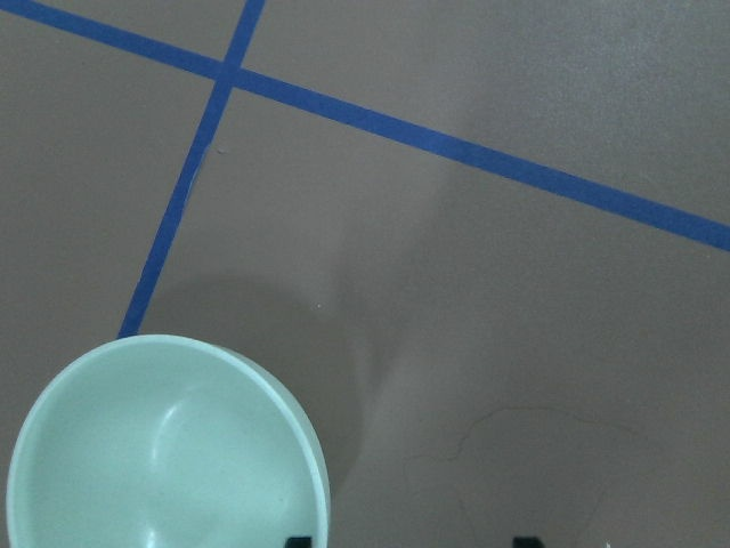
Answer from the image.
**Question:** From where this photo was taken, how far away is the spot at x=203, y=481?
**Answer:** 255mm

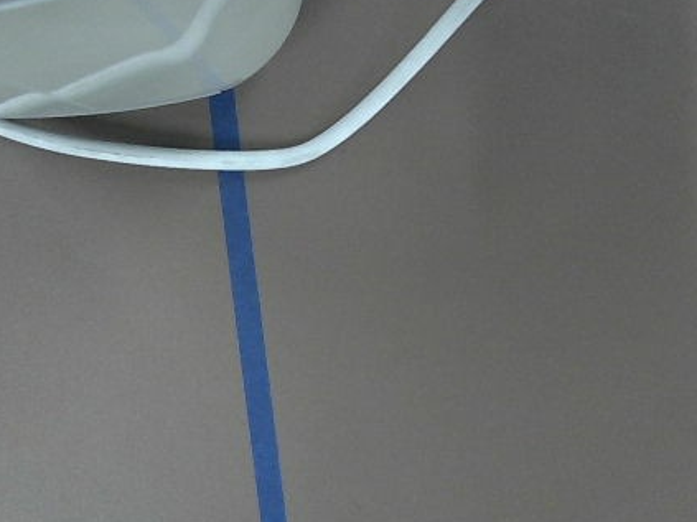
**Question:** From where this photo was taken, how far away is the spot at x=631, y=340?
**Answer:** 300mm

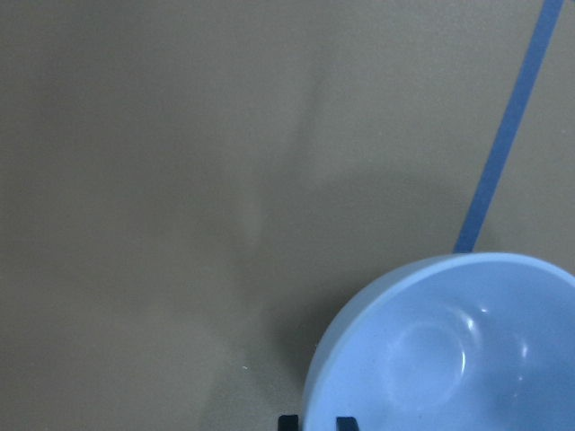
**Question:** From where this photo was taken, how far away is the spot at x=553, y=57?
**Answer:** 218mm

